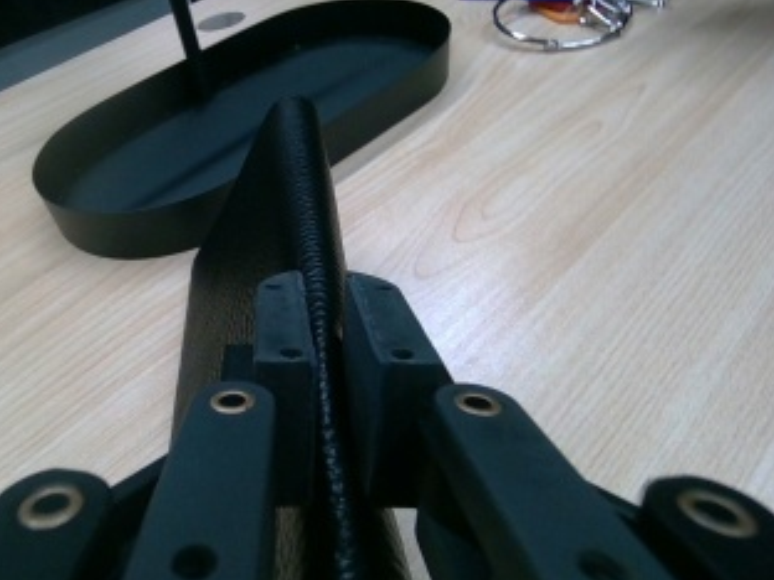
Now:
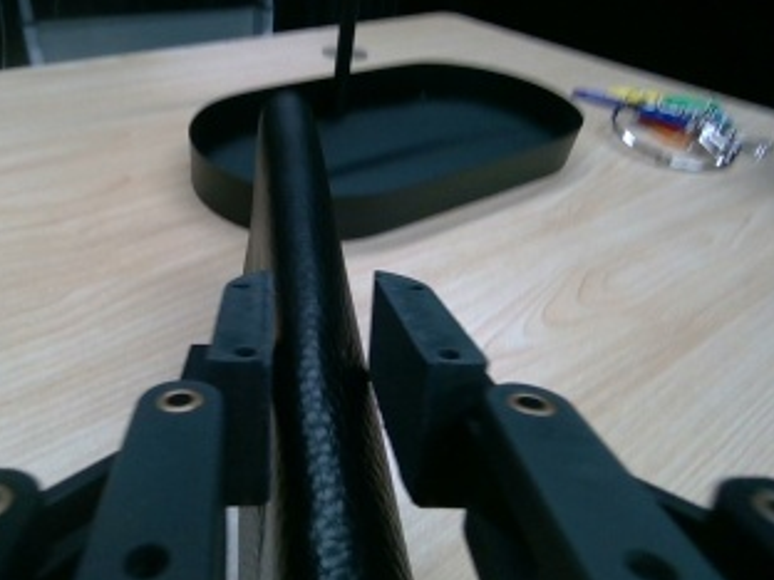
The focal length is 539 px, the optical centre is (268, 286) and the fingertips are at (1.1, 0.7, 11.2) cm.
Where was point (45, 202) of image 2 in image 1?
out of view
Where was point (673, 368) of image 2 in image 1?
[553, 290]
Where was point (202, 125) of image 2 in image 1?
[56, 156]
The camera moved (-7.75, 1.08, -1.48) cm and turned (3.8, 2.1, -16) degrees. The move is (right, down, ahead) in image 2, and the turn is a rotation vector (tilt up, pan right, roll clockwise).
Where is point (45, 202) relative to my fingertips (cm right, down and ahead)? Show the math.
Match in image 1: out of view, so can't triangulate
Depth by eye ~ 31.0 cm
Right of the camera = (x - centre x) * depth / focal length = (45 - 268) * 31.0 / 539 = -12.8 cm
Down from the camera = (y - centre y) * depth / focal length = (202 - 286) * 31.0 / 539 = -4.8 cm
Offset = (right, down, depth) - fingertips = (-12.8, -4.8, 31.0) - (1.1, 0.7, 11.2) = (-13.9, -5.5, 19.8) cm
Between the fingers? no
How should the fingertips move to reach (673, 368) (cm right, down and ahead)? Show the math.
Match in image 1: (553, 290)
Lens distortion: small
Corrected for the turn = (553, 290) rotated by (-3.8, -2.1, 16) degrees = (514, 400)
Parallax in x = 514 - 673 = -159 px
Pixels from centre = 514 - 268 = 246 px
Depth = (focal length * move right - pixels from centre * move ahead) / parallax = (539 * (-7.75) - 246 * (-1.48)) / (-159) = (-4177.25 - (-364.08)) / (-159) = -3813.17 / (-159) = 24.0 cm
Right of the camera ~ 18.3 cm
Down from the camera ~ 3.7 cm
Offset = (right, down, depth) - fingertips = (18.3, 3.7, 24.0) - (1.1, 0.7, 11.2) = (17.2, 3.0, 12.8) cm
Between the fingers? no
